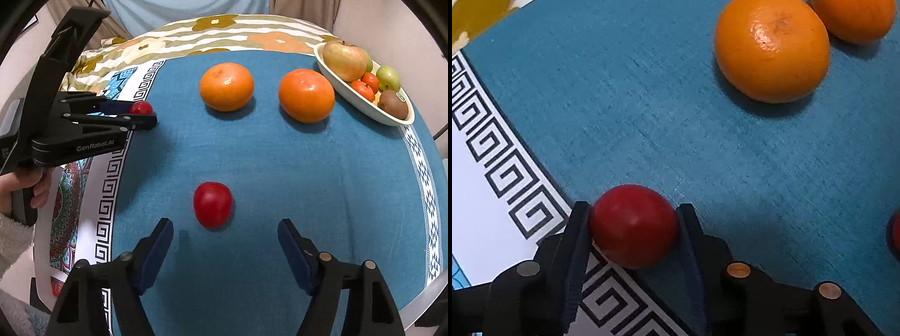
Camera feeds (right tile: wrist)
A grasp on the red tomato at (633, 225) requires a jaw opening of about 3.2 centimetres.
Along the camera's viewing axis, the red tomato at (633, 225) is 10.2 centimetres out.
